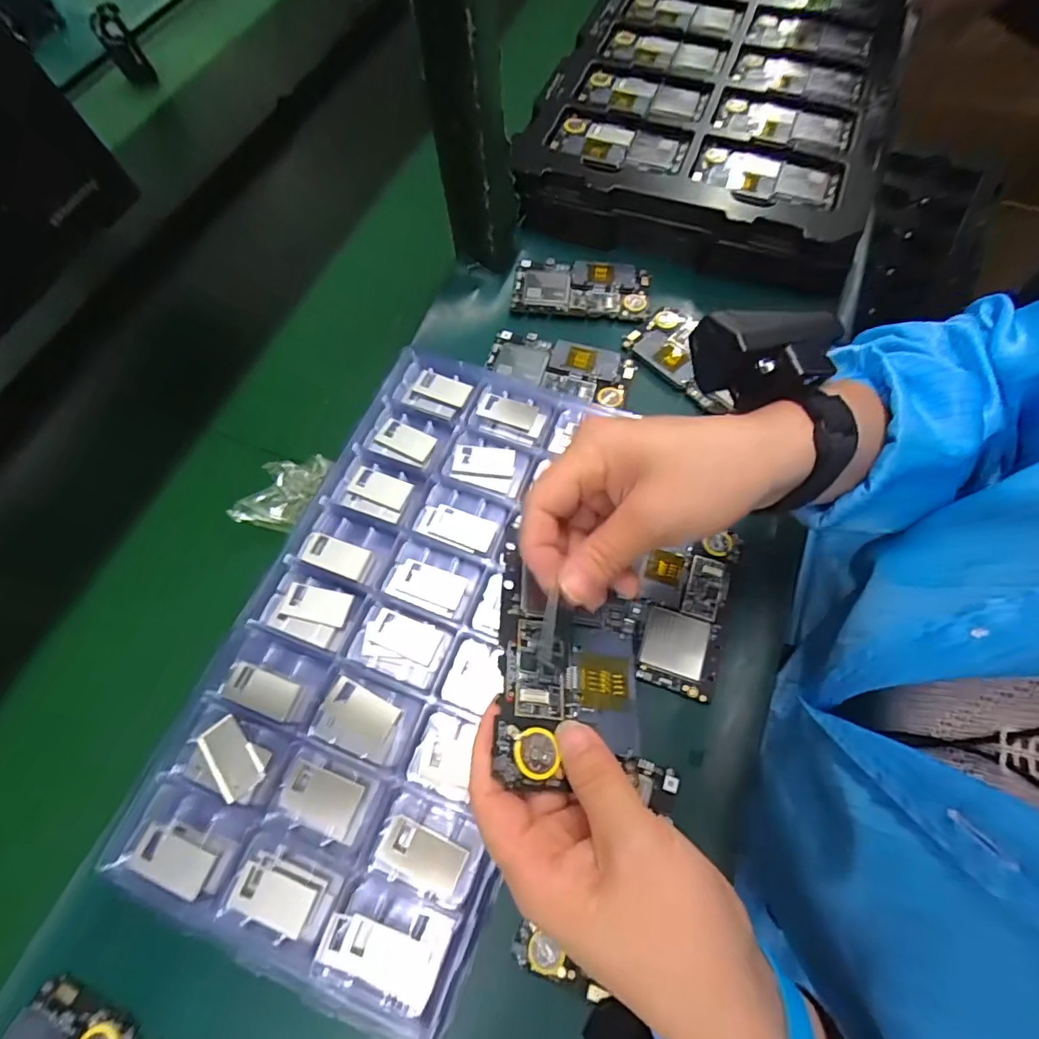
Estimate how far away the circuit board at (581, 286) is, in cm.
49.2
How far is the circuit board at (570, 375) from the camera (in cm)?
45.8
